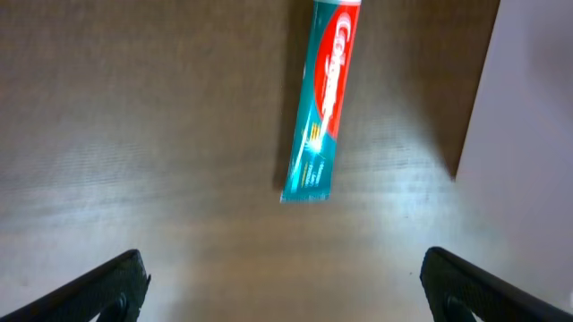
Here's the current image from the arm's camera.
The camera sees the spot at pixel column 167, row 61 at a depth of 152 millimeters.
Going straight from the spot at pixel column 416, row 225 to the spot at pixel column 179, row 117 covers 194 millimeters.
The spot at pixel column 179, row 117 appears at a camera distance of 169 millimeters.
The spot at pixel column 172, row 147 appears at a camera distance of 178 millimeters.
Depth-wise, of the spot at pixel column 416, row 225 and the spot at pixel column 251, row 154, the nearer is the spot at pixel column 251, row 154.
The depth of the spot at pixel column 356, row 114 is 177 millimeters.
